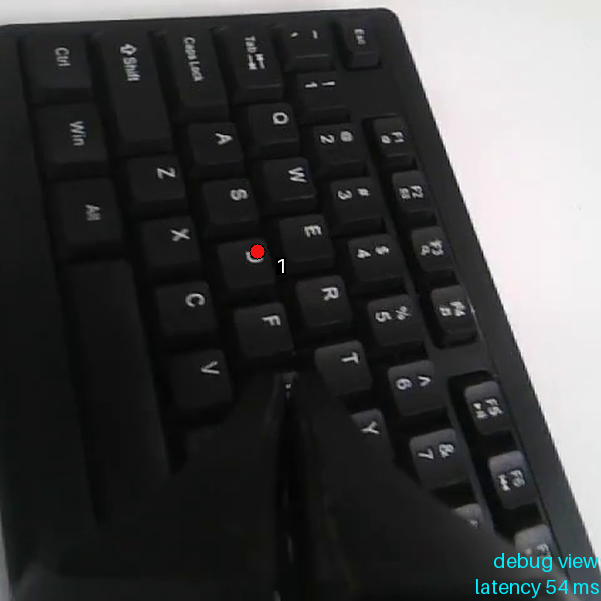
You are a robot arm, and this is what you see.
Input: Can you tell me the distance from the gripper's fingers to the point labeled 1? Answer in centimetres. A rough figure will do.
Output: 7
